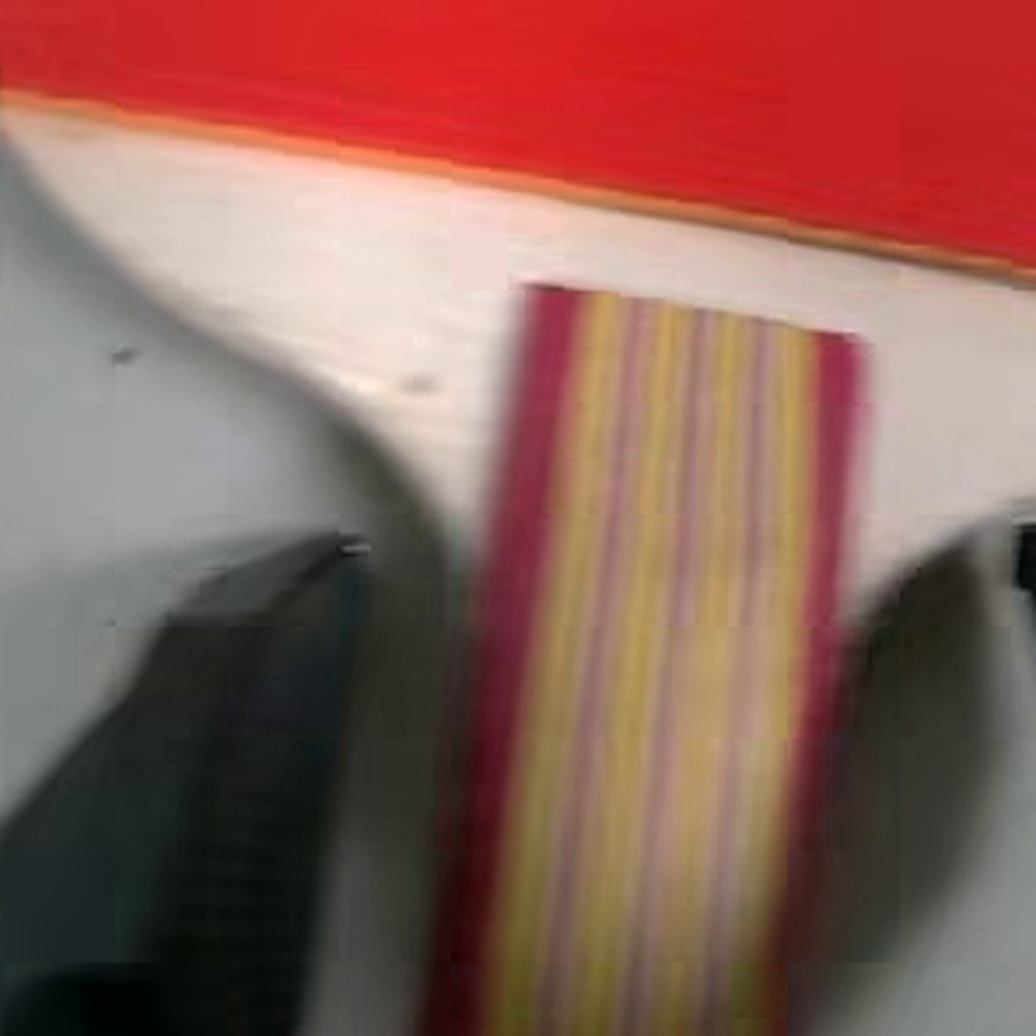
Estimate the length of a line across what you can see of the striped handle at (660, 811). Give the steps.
Real span ≈ 2.2 cm
Edges: (465, 780), (807, 836)
Apparent span = √((807 - 465)² + (836 - 780)²) = 347 px
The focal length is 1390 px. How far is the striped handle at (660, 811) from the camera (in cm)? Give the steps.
Distance = focal length · real span / apparent span = 1390 · 2.2 / 347 = 8.8 cm
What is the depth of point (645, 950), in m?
0.084
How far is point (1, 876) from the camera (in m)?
0.066
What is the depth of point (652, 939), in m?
0.084
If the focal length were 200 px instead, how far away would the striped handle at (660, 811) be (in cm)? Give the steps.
Distance = focal length · real span / apparent span = 200 · 2.2 / 347 = 1.3 cm
